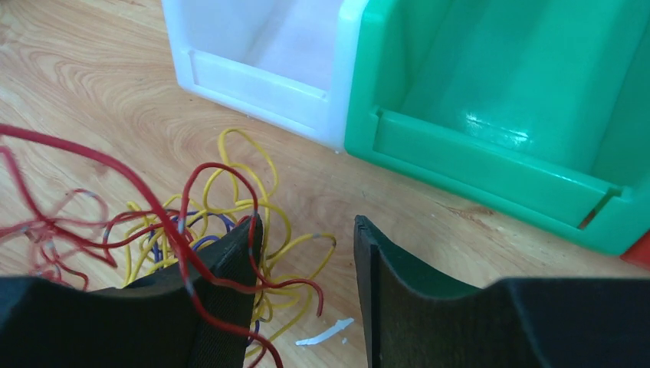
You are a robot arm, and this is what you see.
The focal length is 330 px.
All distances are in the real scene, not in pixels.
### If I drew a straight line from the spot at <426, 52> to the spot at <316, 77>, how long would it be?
7.0 centimeters

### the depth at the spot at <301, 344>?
17.5 centimeters

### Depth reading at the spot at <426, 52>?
19.5 centimeters

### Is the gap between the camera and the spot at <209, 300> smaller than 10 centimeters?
Yes

